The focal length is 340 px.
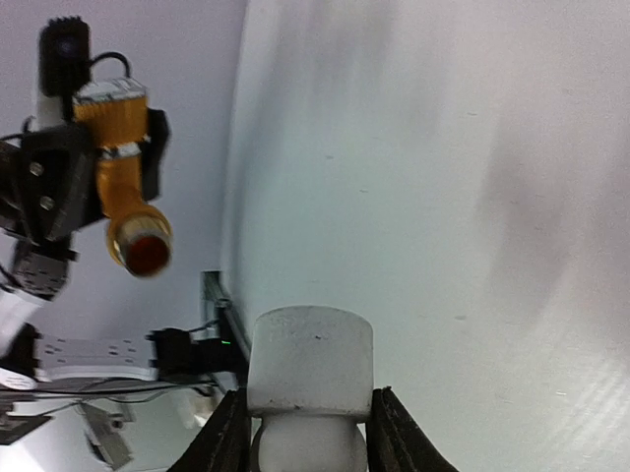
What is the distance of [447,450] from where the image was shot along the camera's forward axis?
17.5cm

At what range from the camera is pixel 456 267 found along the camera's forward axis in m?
0.175

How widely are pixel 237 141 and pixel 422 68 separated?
40.7cm

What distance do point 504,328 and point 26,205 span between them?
0.281 m

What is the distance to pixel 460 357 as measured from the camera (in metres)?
0.171

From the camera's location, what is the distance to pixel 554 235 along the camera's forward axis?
0.121 metres

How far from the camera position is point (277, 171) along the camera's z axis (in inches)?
15.48

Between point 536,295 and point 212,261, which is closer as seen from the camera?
point 536,295

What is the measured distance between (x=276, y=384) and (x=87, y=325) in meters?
0.747

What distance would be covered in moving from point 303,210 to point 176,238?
39.7 centimetres

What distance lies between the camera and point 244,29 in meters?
0.503

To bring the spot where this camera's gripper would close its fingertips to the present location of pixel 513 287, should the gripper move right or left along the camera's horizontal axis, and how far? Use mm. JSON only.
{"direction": "right", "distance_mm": 97}

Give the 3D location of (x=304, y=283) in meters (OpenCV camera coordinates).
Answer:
(-0.003, 0.048, 0.345)

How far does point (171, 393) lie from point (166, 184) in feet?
2.316

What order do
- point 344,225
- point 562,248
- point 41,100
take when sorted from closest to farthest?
1. point 562,248
2. point 41,100
3. point 344,225

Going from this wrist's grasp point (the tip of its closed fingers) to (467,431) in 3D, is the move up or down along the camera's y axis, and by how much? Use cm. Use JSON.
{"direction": "down", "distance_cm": 6.4}

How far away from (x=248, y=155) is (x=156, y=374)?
1.212ft

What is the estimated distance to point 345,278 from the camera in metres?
0.277

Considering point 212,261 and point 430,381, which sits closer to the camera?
point 430,381

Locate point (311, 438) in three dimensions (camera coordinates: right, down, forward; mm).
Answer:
(1, 50, 74)

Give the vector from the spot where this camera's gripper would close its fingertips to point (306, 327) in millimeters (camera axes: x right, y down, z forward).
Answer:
(-3, -24, 6)

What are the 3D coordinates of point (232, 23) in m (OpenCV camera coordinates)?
(-0.130, -0.368, 0.496)

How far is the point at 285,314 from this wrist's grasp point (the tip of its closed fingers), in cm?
3.0

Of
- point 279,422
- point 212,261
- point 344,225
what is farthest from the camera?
point 212,261

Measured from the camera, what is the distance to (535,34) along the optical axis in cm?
11.4

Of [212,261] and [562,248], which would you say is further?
[212,261]

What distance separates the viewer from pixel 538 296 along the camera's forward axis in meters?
0.129
